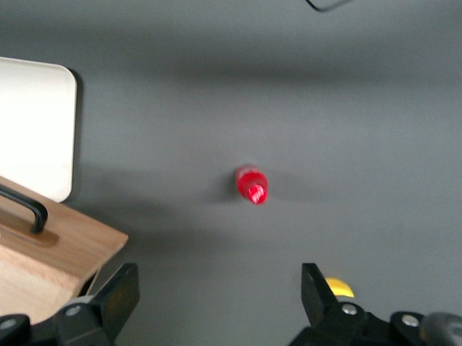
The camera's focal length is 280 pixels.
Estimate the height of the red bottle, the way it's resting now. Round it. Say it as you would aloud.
nineteen centimetres
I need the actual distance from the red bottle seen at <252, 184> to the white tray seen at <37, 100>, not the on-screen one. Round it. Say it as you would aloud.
forty-six centimetres
